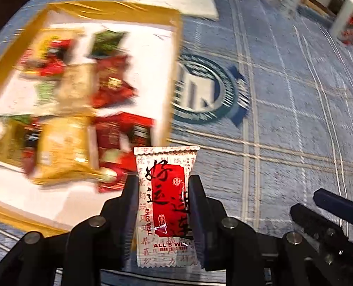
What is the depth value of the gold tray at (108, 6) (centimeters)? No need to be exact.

27 centimeters

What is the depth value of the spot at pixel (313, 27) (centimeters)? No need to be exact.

44 centimeters

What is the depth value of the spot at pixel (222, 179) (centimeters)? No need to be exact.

21 centimeters

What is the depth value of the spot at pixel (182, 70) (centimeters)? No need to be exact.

27 centimeters

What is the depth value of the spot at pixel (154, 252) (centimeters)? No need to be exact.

11 centimeters

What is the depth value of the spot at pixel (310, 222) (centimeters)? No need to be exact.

14 centimeters

